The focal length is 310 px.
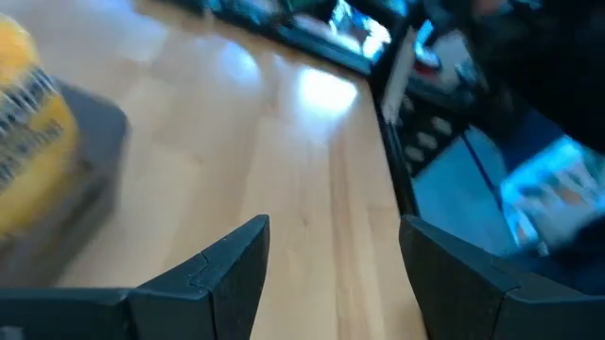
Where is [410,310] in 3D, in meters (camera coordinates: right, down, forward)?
(0.102, 0.133, 0.294)

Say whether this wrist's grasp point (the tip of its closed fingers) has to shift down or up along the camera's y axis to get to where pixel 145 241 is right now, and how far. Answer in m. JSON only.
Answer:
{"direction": "down", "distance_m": 0.033}

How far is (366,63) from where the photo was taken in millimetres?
579

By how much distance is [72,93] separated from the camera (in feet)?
0.62

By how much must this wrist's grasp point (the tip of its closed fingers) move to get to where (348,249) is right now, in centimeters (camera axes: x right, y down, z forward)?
(3.3, 5.8, 19.9)

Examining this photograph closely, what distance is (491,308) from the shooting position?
6.1 cm

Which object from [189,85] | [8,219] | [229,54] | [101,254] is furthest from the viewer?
[229,54]

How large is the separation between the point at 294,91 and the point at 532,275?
418 millimetres

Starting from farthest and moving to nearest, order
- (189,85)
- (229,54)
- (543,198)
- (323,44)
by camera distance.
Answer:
(543,198) > (323,44) > (229,54) > (189,85)

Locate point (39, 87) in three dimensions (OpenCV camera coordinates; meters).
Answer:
(-0.136, -0.044, 0.154)

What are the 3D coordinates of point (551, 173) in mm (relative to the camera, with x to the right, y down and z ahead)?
(1623, 2, 1994)

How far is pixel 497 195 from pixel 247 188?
2.48 m

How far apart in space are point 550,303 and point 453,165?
2.51m

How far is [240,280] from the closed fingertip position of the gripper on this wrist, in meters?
0.04

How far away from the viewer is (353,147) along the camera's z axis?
422 millimetres

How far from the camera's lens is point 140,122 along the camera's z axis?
0.984ft

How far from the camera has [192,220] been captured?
258 millimetres

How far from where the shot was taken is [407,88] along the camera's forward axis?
59.3 cm

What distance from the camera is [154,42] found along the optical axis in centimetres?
39.0

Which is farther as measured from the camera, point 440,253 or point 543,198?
point 543,198

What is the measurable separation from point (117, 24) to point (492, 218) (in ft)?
7.61

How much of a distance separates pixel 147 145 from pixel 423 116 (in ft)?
1.73

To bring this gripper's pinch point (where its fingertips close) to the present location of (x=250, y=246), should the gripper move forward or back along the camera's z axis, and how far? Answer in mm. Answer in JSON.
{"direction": "back", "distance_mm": 28}

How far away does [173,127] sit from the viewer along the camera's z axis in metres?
0.31

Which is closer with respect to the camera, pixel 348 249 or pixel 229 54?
pixel 348 249

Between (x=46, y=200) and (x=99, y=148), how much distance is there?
43mm

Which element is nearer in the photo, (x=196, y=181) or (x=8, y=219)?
(x=8, y=219)
